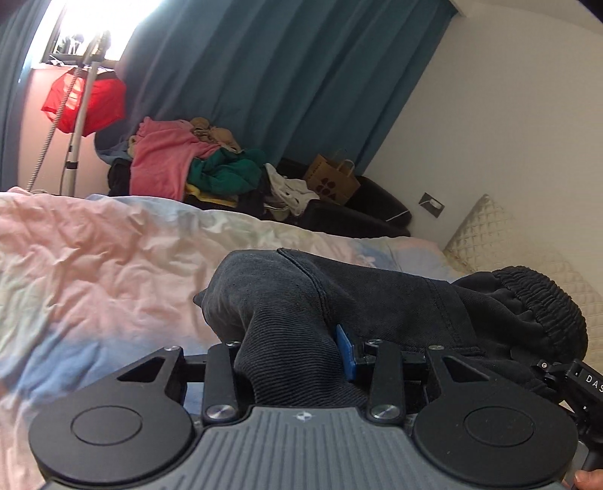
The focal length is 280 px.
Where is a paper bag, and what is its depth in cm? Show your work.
Pixel: (332, 181)
Edge pixels: (312, 162), (354, 192)
Span in pixels = √((354 - 312)² + (192 - 162)²) = 52 px
Real span ≈ 33.5 cm
Depth = focal length · real span / span in pixels = 280 · 33.5 / 52 = 180.4 cm
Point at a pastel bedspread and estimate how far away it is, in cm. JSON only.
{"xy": [94, 264], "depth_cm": 40.6}
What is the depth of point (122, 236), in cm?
47.8
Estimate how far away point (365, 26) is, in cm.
132.3
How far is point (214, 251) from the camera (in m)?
0.60
